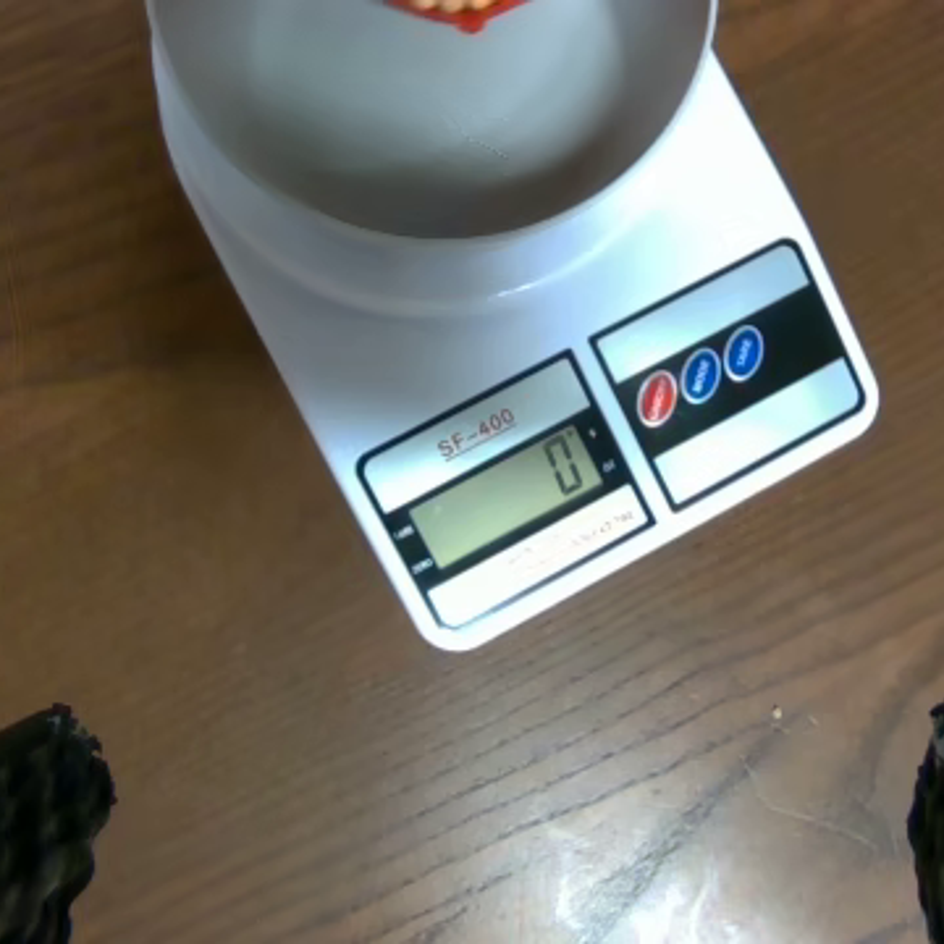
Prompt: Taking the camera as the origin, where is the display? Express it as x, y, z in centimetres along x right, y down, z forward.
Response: (0.9, 0.1, 23.8)

